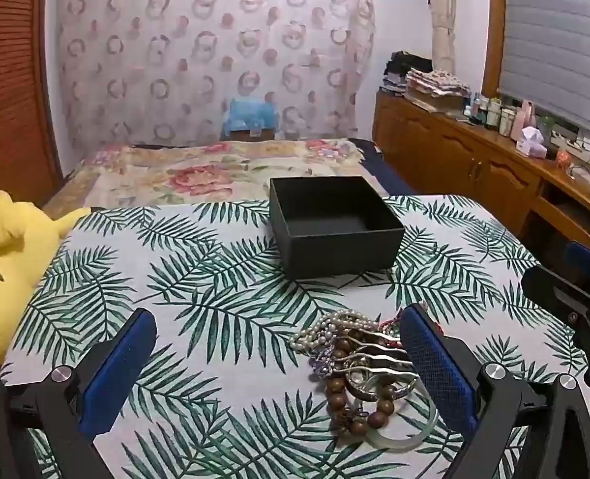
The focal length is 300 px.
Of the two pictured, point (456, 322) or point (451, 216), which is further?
point (451, 216)

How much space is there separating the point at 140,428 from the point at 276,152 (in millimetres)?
1345

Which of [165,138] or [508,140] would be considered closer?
[508,140]

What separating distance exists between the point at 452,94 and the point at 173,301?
73.53 inches

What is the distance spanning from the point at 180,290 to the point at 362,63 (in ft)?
7.276

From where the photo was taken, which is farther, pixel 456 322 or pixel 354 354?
pixel 456 322

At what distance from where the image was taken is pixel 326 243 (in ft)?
0.960

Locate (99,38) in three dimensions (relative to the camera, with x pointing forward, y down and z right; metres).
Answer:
(1.379, -1.346, -1.306)

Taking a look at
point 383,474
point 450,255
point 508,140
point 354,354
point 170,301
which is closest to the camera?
point 383,474

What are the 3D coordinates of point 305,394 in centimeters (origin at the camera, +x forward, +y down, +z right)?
(21.4, 12.1, 0.9)

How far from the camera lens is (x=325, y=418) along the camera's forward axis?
0.198 metres

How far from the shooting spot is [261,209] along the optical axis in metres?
0.424

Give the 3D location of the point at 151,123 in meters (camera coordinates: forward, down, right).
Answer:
(1.848, -0.817, -1.011)

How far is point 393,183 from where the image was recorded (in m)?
1.241

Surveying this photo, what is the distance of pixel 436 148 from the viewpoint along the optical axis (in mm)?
1598

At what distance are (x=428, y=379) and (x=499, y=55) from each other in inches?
85.40

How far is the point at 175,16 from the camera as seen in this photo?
147.3 cm

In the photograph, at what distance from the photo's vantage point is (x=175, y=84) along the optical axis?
1.750 metres

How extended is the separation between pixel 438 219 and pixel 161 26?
80.44 inches

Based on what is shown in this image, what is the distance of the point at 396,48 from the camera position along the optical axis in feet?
6.248

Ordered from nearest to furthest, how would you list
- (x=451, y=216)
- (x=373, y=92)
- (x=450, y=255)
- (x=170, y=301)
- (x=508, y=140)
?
(x=170, y=301), (x=450, y=255), (x=451, y=216), (x=508, y=140), (x=373, y=92)

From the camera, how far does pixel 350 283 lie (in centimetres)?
31.8

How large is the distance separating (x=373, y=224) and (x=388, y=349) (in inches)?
7.36
